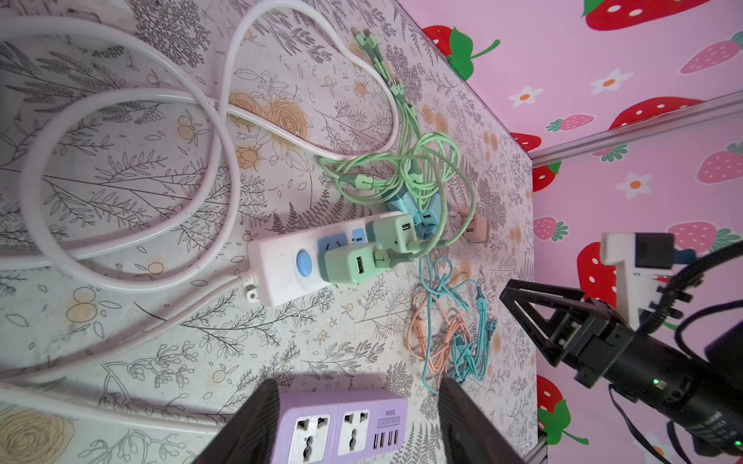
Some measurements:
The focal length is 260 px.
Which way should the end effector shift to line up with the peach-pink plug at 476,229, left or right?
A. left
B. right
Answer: B.
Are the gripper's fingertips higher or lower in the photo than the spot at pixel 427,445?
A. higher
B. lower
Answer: A.
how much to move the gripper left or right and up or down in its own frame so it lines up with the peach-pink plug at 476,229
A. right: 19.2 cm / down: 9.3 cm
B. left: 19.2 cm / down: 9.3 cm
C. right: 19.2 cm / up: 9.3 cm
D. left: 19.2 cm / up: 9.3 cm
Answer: A.
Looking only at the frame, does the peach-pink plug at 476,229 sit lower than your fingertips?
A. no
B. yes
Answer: A.
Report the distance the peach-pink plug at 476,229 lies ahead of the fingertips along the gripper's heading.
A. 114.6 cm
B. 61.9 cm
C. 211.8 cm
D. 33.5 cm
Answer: D.
